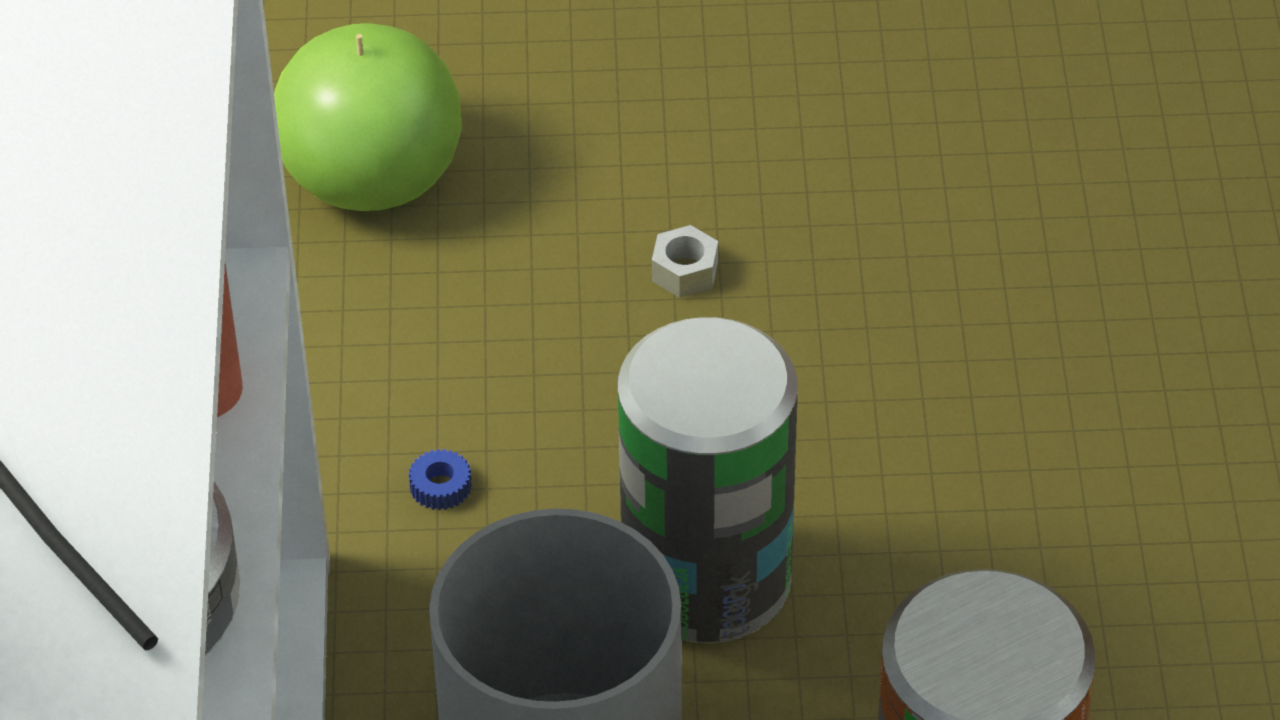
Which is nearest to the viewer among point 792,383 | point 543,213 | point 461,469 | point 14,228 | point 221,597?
point 14,228

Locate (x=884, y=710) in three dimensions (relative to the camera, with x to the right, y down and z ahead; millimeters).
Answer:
(86, 123, 1276)

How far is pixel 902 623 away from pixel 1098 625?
16.1cm

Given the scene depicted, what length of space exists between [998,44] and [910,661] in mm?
441

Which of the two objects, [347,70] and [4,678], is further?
[347,70]

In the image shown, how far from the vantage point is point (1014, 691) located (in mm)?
1250

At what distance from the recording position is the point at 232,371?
4.020ft

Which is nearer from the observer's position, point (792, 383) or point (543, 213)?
point (792, 383)

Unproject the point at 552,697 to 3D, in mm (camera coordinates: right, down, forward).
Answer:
(-33, 128, 1381)

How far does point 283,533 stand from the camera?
140.6 centimetres

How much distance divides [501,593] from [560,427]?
161 millimetres

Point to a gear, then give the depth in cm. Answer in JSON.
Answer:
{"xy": [440, 468], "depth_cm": 145.6}

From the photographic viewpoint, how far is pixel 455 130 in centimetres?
153.0

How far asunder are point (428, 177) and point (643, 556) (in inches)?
11.33

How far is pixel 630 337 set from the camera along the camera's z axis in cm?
150.7

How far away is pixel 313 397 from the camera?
1487mm

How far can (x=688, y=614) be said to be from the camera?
1.385 metres

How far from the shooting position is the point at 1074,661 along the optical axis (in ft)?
4.128
